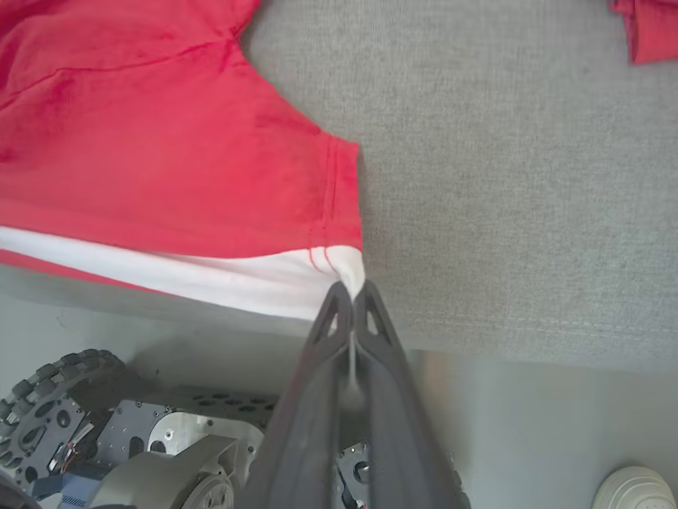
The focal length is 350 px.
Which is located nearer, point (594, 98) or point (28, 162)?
point (594, 98)

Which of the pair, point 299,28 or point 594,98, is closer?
point 594,98

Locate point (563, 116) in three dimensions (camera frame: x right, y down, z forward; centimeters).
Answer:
(13.0, -8.0, 19.5)

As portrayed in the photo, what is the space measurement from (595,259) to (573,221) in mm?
26

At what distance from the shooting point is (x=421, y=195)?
0.693ft

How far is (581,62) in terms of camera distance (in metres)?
0.193

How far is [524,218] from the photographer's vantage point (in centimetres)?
20.0

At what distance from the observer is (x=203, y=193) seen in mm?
223

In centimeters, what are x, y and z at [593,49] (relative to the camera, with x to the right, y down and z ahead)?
(14.5, -11.8, 19.2)

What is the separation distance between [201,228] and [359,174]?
101 millimetres

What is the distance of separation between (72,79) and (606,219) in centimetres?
35.1

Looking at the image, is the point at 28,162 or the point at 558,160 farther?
the point at 28,162

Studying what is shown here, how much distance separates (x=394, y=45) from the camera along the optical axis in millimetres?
213

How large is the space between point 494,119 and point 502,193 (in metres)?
0.043

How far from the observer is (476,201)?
0.674 ft

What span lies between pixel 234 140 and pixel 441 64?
0.132m

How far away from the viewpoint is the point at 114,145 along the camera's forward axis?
23.9cm

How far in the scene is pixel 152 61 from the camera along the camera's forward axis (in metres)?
0.237

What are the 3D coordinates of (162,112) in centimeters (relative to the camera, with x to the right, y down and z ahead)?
(-11.3, -9.1, 23.5)

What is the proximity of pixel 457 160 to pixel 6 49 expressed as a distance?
0.317 m

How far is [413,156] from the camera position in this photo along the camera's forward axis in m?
0.212
